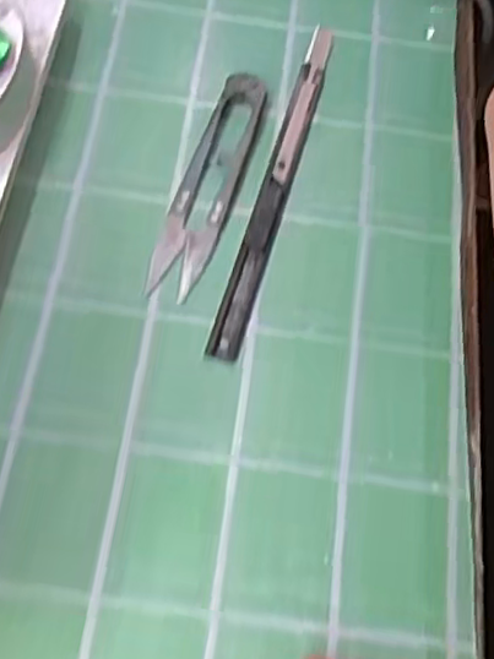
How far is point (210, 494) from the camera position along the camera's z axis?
283 mm

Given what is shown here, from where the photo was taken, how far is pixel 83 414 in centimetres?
28.7

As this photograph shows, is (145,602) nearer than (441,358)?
Yes

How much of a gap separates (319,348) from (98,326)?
8.2 centimetres

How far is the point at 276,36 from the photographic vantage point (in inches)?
13.38

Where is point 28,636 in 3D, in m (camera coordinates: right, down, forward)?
(-0.067, 0.092, 0.264)

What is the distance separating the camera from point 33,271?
301 mm

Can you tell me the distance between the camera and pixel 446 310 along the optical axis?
30.4 centimetres

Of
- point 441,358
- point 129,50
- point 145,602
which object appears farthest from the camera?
point 129,50

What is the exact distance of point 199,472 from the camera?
0.934ft

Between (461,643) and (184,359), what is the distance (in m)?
0.130

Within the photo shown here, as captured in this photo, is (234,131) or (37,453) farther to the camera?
(234,131)

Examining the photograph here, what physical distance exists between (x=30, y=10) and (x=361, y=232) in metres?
0.165

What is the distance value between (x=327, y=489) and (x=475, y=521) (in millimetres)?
52

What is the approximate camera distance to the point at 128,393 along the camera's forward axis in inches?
11.38

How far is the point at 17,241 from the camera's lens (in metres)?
0.304

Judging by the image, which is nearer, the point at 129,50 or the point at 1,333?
the point at 1,333

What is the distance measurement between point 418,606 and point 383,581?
13 mm

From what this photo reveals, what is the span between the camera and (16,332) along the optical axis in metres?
0.295

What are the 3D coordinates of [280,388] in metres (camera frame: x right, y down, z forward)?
(0.012, 0.020, 0.292)

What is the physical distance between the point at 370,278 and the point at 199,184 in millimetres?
78

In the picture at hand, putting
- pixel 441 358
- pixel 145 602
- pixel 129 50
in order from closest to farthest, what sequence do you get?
pixel 145 602, pixel 441 358, pixel 129 50

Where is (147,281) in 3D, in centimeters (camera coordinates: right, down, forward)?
(-3.8, -1.9, 30.3)
